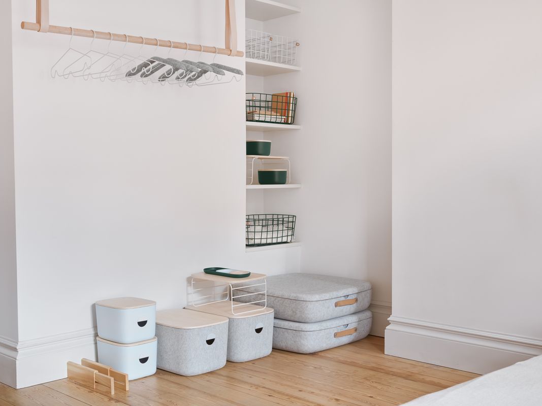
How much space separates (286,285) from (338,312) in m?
0.34

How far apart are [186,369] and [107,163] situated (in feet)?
3.46

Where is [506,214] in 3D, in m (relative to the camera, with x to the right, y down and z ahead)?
(1.07, 0.05, 2.65)

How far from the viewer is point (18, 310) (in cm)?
254

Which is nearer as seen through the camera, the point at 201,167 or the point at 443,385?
the point at 443,385

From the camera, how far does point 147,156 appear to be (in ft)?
9.80

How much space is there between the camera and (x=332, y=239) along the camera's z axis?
3687 millimetres

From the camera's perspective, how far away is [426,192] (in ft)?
9.55

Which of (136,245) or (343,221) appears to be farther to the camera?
(343,221)

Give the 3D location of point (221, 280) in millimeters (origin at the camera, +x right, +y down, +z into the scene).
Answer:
(-254, 398, 2971)

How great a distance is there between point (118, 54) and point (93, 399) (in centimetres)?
162

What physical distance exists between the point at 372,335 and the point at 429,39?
1.74 meters

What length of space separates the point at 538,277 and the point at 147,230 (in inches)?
73.7

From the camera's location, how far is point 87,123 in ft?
9.05

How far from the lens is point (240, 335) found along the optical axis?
9.58 ft

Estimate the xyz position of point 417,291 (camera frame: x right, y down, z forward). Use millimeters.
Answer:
(745, 451, 2968)

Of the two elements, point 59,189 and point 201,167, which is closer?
point 59,189

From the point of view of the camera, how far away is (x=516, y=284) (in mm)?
2634

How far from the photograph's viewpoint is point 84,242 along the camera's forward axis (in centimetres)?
276

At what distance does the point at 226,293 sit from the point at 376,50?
169cm

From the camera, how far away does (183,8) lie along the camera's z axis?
10.4 feet
